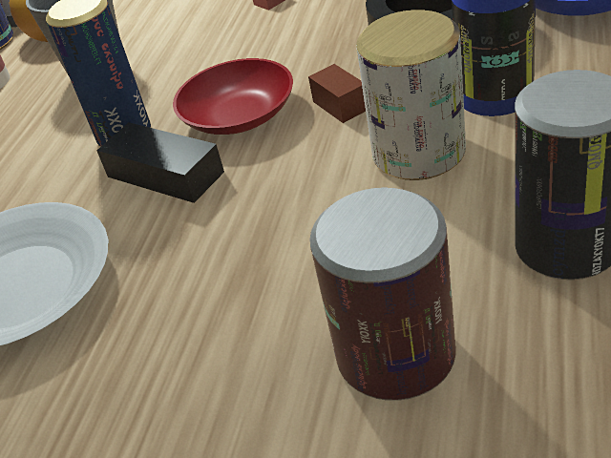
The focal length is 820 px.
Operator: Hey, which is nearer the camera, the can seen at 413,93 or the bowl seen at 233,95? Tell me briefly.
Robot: It looks like the can is nearer.
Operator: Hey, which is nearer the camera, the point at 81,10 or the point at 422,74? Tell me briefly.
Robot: It looks like the point at 422,74 is nearer.
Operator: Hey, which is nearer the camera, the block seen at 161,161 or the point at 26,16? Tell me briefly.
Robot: It looks like the block seen at 161,161 is nearer.
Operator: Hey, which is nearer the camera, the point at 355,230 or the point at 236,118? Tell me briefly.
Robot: It looks like the point at 355,230 is nearer.
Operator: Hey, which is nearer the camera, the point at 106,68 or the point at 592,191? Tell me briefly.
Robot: It looks like the point at 592,191 is nearer.
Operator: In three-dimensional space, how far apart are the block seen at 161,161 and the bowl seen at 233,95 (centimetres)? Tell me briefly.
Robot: It comes to 13.6 centimetres.
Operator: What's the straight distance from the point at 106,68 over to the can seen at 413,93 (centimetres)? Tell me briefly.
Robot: I get 26.9 centimetres.
